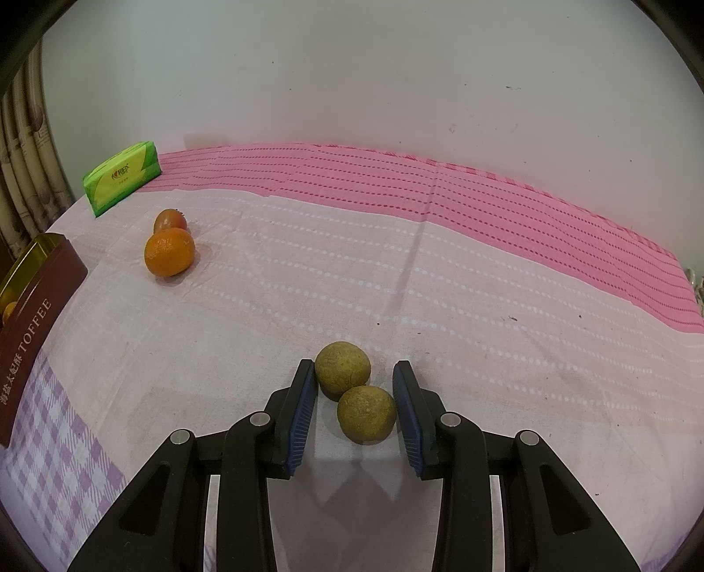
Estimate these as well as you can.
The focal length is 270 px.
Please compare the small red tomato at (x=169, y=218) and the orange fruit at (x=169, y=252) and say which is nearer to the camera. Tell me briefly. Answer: The orange fruit, I think.
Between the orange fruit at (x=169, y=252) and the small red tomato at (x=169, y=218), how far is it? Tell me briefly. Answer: About 0.049 m.
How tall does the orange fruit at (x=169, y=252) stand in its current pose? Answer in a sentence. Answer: I'd say 0.030 m.
